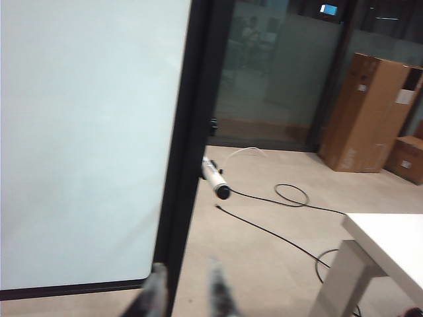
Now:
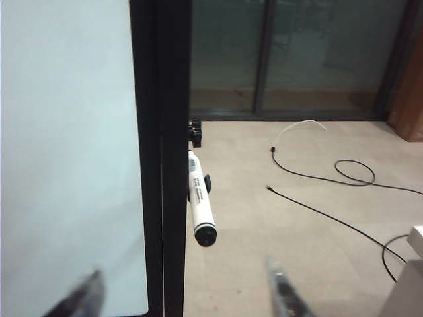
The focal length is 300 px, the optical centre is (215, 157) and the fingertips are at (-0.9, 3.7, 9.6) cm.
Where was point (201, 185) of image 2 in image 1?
[210, 165]
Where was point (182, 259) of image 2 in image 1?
[188, 225]
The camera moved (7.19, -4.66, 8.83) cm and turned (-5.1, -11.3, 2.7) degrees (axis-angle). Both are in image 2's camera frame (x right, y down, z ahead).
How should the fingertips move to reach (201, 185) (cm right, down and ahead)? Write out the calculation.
In image 1: (210, 165)
Lens distortion: small
Corrected for the turn = (210, 165) rotated by (5.1, 11.3, -2.7) degrees = (270, 137)
Shift in x = 270 - 201 = 69 px
Pixels from centre = 270 - 215 = 55 px
Depth = (focal length × move right - pixels from centre × move ahead) / shift = (300 × 7.19 - 55 × 8.83) / 69 = (2157 - 485.65) / 69 = 1671.35 / 69 = 24.2 cm
Right of the camera = (x - centre x) × depth / focal length = (201 - 215) × 24.2 / 300 = -1.1 cm
Down from the camera = (y - centre y) × depth / focal length = (185 - 157) × 24.2 / 300 = 2.3 cm
Offset = (right, down, depth) - fingertips = (-1.1, 2.3, 24.2) - (-0.9, 3.7, 9.6) = (-0.2, -1.4, 14.6) cm
Between the fingers? no
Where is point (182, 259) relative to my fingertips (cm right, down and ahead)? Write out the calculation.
In image 1: (188, 225)
Lens distortion: small
Corrected for the turn = (188, 225) rotated by (5.1, 11.3, -2.7) degrees = (250, 197)
Shift in x = 250 - 182 = 68 px
Pixels from centre = 250 - 215 = 35 px
Depth = (focal length × move right - pixels from centre × move ahead) / shift = (300 × 7.19 - 35 × 8.83) / 68 = (2157 - 309.05) / 68 = 1847.95 / 68 = 27.2 cm
Right of the camera = (x - centre x) × depth / focal length = (182 - 215) × 27.2 / 300 = -3.0 cm
Down from the camera = (y - centre y) × depth / focal length = (259 - 157) × 27.2 / 300 = 9.2 cm
Offset = (right, down, depth) - fingertips = (-3.0, 9.2, 27.2) - (-0.9, 3.7, 9.6) = (-2.1, 5.5, 17.6) cm
Between the fingers? no
